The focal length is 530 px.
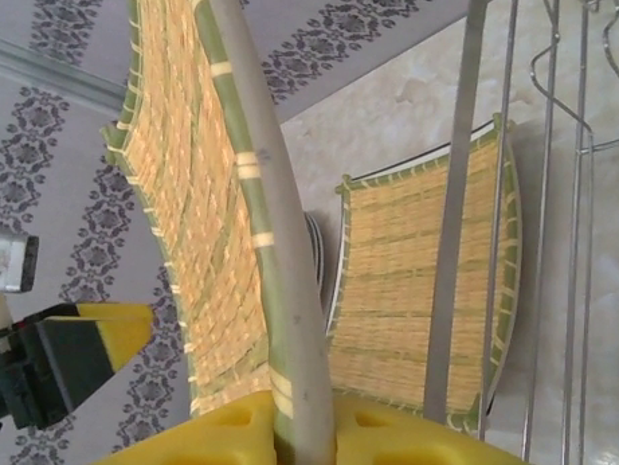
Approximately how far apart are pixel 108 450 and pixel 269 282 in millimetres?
813

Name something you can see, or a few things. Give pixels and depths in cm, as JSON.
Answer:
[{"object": "yellow grid-patterned square plate", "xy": [188, 161], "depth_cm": 18.5}]

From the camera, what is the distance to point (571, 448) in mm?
310

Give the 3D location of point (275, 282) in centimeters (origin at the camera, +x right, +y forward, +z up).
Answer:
(-0.5, 7.7, -0.7)

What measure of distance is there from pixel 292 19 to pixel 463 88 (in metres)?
0.32

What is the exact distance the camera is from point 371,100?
615mm

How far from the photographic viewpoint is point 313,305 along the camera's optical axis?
3.05 inches

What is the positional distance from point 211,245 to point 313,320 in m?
0.11

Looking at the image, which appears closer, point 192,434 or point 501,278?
point 192,434

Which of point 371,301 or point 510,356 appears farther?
point 371,301

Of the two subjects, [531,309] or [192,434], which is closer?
[192,434]

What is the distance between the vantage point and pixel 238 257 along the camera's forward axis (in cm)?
16.2

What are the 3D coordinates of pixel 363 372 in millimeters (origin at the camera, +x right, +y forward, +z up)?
(45, 454, -120)

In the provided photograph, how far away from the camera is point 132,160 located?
262mm

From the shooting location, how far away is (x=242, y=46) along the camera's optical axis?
0.268 feet

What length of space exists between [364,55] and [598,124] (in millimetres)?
314

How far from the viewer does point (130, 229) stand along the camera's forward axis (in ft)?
2.68

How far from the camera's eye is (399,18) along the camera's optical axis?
1.743ft
